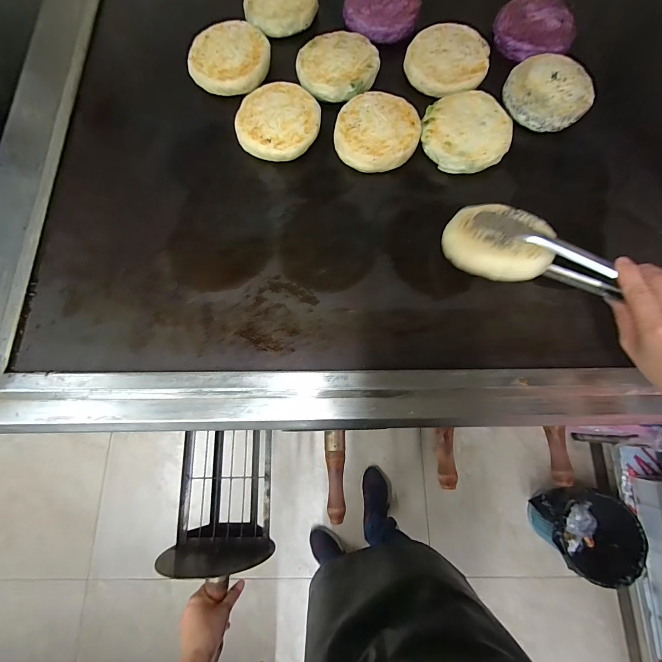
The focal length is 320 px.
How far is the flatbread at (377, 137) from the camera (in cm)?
45.9
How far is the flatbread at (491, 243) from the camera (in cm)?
38.6
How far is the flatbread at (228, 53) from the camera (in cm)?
50.0
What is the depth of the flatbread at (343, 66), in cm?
49.1
